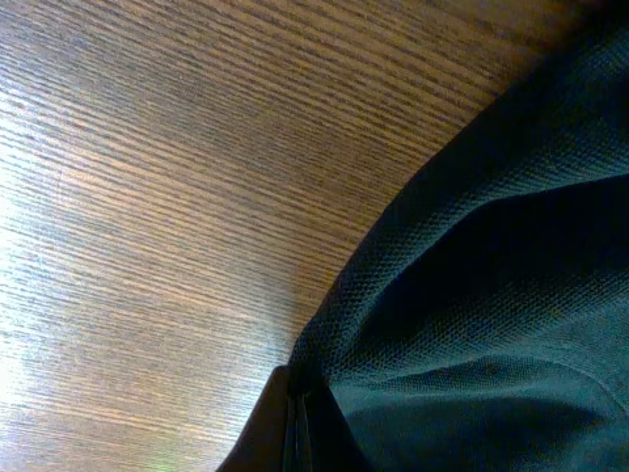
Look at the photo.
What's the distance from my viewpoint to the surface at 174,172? That's 11.4 cm.
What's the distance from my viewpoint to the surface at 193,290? That's 13.5 cm.
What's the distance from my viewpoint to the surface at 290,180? That's 11.8 cm.
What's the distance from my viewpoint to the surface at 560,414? That's 17.3 cm.
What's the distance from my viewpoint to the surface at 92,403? That's 15.9 cm.
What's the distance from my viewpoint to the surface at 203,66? That's 10.1 cm.
